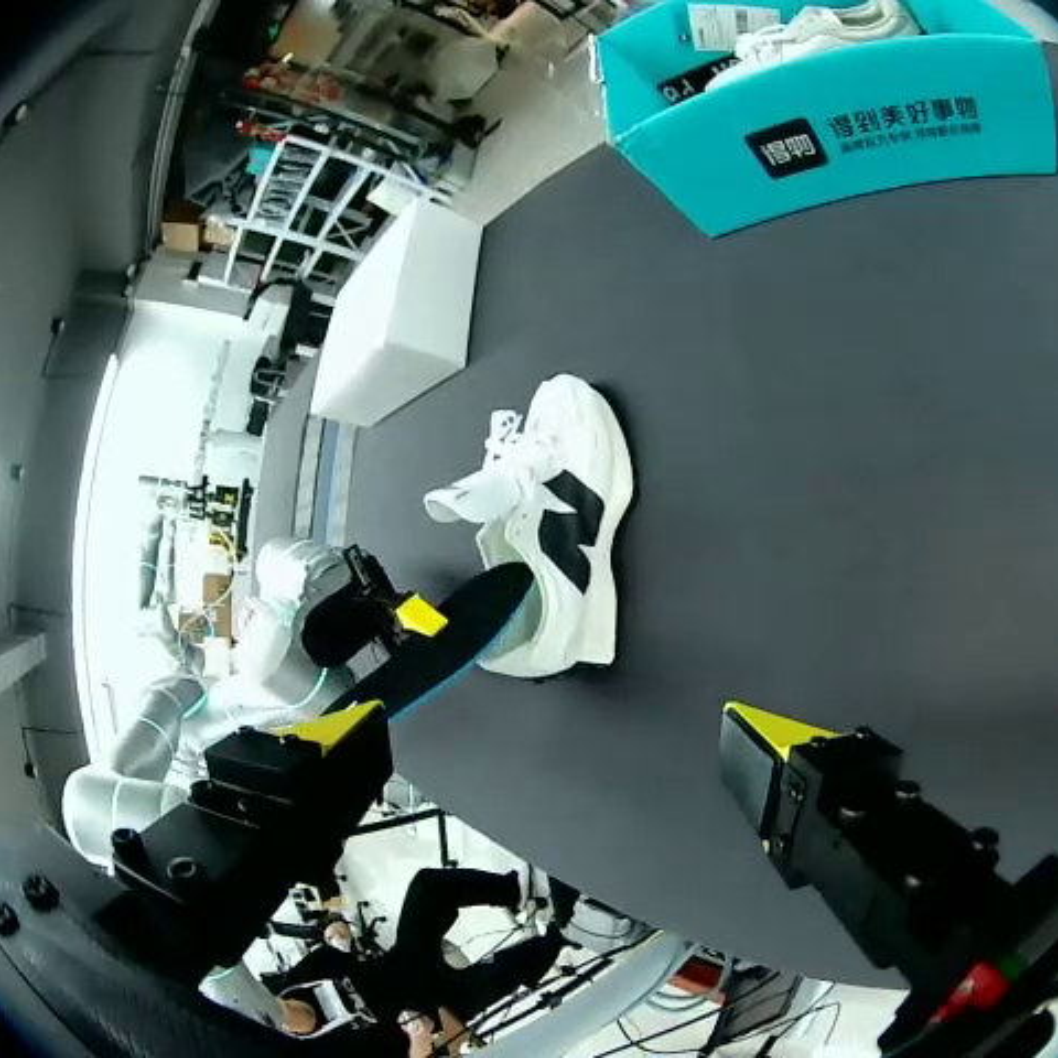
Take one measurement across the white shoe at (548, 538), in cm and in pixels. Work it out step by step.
Physical size ≈ 24.7 cm
Edge pixels: (504, 413), (592, 663)
Size in the image = √((592 − 504)² + (663 − 413)²) = 265 px
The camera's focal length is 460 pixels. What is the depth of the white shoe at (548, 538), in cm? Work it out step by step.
Distance = focal length × physical size / size in the image = 460 × 24.7 / 265 = 42.9 cm
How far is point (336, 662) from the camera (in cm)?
40.5
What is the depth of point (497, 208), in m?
2.19
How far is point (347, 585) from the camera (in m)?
0.41
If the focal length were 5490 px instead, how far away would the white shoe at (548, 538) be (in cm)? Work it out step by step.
Distance = focal length × physical size / size in the image = 5490 × 24.7 / 265 = 511.7 cm
